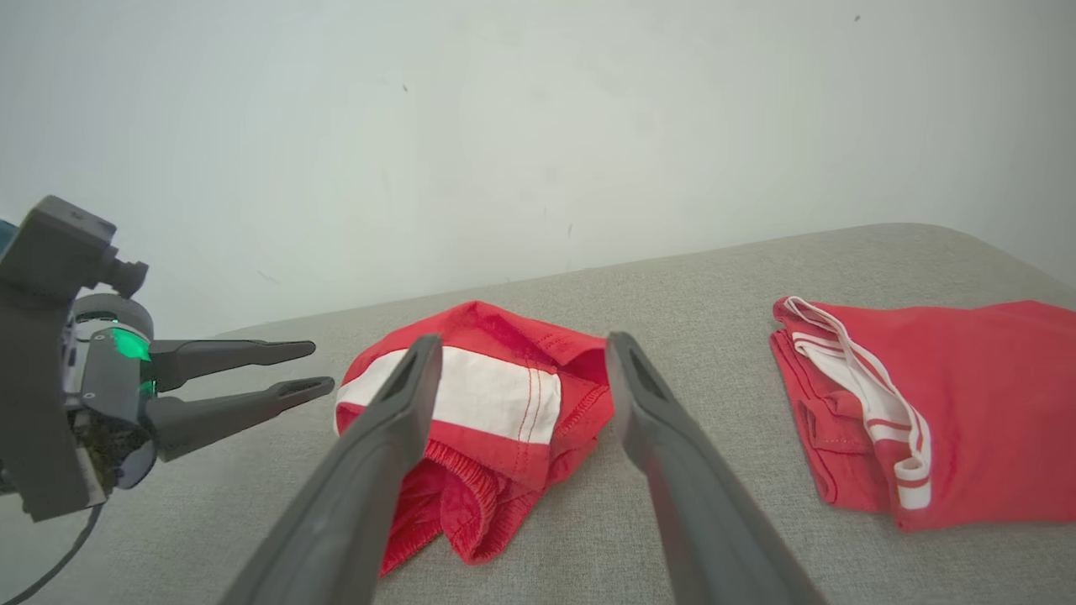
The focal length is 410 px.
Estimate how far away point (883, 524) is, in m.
0.186
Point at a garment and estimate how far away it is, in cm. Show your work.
Pixel: (480, 396)
Endpoints: (445, 310), (516, 531)
Size in the image = √((516 - 445)² + (531 - 310)²) = 232 px
True size ≈ 12.4 cm
Distance = focal length × true size / size in the image = 410 × 12.4 / 232 = 21.9 cm
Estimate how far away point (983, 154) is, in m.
0.494
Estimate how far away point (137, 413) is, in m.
0.165
